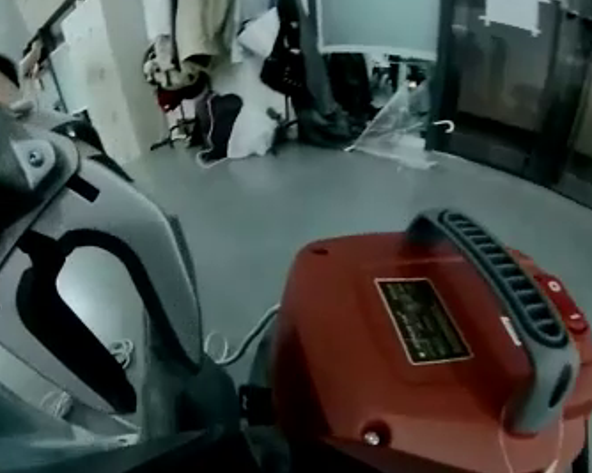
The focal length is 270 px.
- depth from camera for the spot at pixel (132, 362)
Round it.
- It's about 0.6 meters away.
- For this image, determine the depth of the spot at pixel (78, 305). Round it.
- About 0.8 meters from the camera.
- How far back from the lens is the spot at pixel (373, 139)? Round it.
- About 1.8 meters from the camera.
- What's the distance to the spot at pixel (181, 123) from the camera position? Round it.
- The depth is 2.4 meters.
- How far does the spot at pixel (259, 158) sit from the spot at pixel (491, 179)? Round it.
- Best guess: 1.5 meters.
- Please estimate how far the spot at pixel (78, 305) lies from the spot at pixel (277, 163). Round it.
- They're about 1.4 meters apart.
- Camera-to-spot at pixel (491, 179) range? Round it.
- I'd estimate 1.6 meters.
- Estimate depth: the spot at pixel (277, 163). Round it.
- I'd estimate 1.8 meters.
